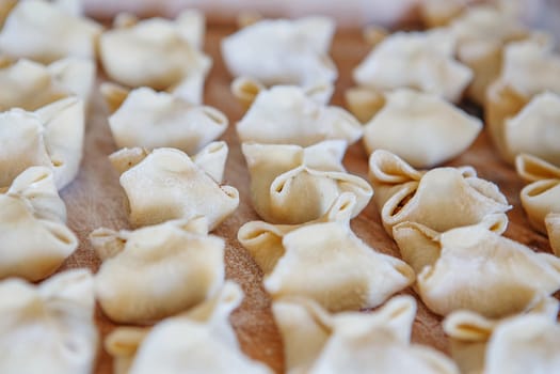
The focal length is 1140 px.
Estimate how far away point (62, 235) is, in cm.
27.8
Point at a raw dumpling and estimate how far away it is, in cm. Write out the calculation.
Pixel: (325, 260)
Edge pixels: (238, 236), (409, 283)
Apparent span = sqrt((409 - 238)^2 + (283 - 236)^2) = 177 px
Actual span ≈ 4.3 cm
Distance = focal length * actual span / apparent span = 1140 * 4.3 / 177 = 27.7 cm
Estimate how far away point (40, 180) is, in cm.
28.9
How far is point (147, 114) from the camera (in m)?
0.33
